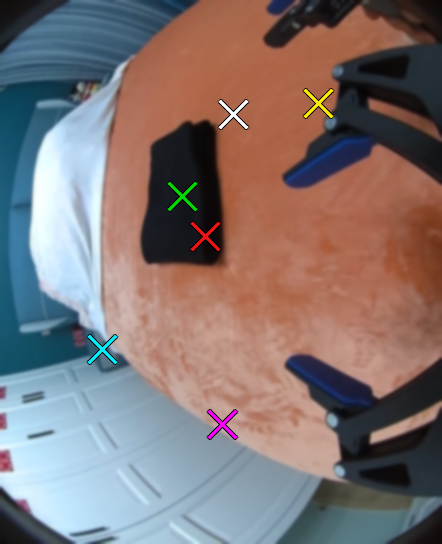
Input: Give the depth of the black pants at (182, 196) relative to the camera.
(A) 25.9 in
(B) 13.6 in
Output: (B) 13.6 in
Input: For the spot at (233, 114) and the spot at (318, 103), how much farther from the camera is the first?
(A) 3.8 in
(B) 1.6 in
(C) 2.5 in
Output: (A) 3.8 in
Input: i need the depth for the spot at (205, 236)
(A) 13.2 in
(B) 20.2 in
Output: (A) 13.2 in
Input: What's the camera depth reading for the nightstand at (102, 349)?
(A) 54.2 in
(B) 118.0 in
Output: (A) 54.2 in
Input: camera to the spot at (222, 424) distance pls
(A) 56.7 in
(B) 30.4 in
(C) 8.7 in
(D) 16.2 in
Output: (D) 16.2 in
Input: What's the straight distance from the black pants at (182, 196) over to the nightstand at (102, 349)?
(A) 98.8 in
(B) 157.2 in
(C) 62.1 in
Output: (C) 62.1 in
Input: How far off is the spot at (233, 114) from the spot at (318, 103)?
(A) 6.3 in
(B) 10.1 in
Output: (A) 6.3 in
